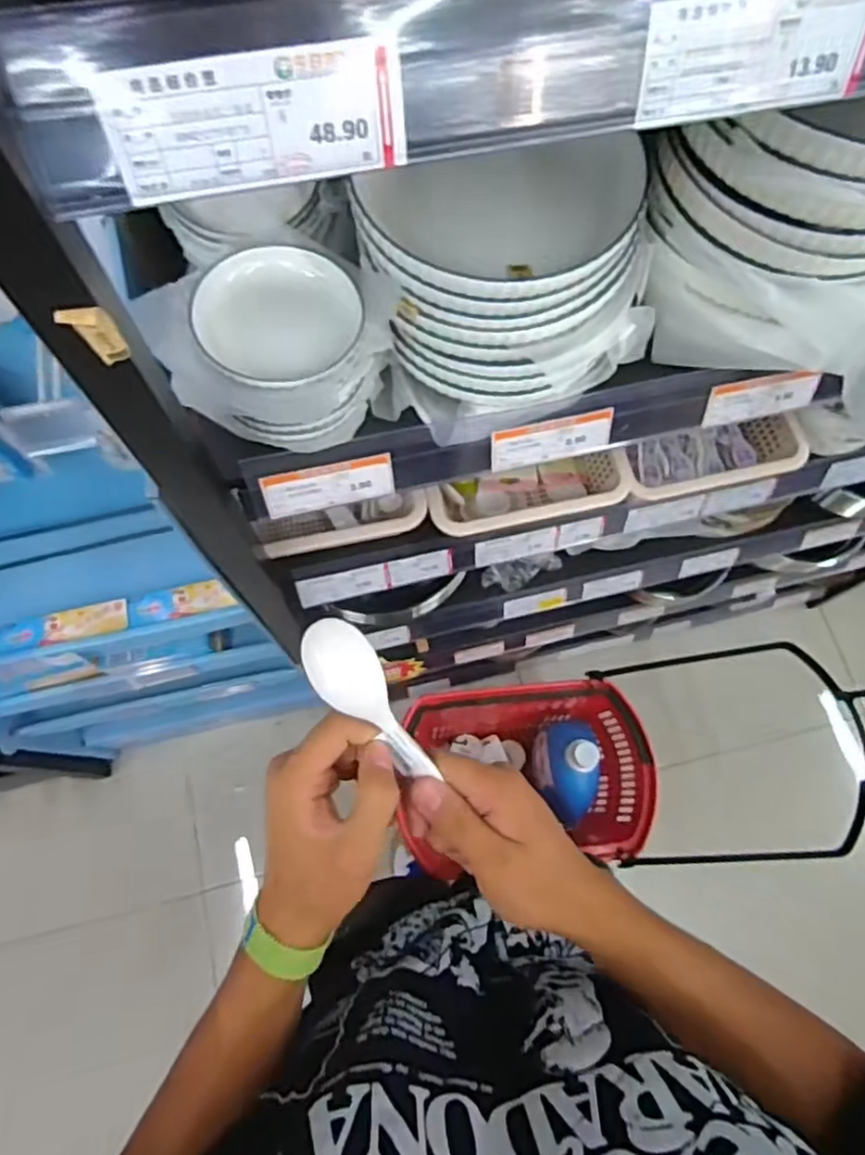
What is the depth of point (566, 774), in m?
1.314
